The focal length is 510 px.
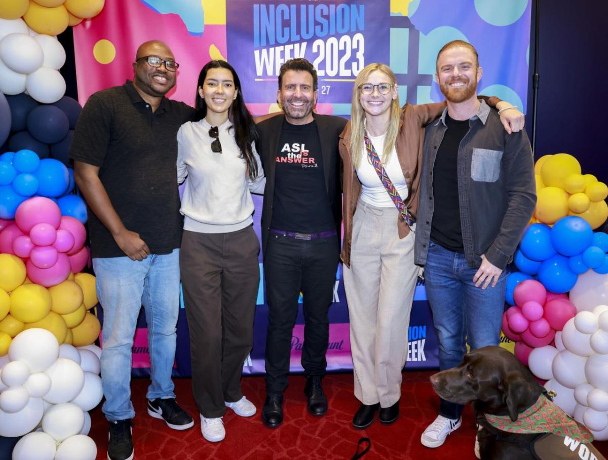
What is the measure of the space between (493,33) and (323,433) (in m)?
2.78

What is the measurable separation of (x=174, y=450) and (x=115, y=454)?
0.96 ft

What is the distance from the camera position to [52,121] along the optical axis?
271 cm

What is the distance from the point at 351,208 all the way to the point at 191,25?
1.65 meters

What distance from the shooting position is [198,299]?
2658 mm

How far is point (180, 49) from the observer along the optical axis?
3291 millimetres

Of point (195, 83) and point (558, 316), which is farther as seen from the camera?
point (195, 83)

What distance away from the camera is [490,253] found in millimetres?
2357

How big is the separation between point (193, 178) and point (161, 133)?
0.28m

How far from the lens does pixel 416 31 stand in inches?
133

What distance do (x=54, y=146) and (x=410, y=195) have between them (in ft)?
6.48

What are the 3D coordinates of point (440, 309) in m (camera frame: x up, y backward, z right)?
(-0.41, -2.62, 0.71)

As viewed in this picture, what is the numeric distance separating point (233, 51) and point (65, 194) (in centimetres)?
139

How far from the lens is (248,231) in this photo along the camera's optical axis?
8.98 feet

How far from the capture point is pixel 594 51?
353cm

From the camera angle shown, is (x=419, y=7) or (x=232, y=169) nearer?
(x=232, y=169)

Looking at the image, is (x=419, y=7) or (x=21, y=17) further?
(x=419, y=7)

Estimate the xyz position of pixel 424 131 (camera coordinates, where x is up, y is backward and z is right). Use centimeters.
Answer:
(52, -265, 63)

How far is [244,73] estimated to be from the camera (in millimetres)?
3381

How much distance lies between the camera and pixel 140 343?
3.57m

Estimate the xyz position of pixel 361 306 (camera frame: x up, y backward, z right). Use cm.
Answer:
(-42, -278, 32)
